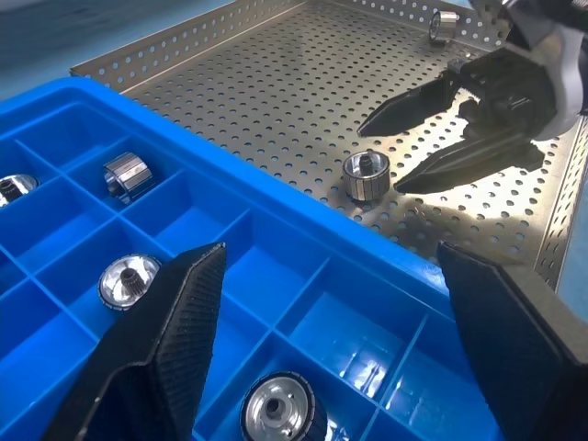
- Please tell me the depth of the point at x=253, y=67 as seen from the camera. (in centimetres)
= 41.1
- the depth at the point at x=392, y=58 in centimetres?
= 43.0
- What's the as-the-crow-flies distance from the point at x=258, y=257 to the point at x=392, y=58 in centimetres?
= 33.4
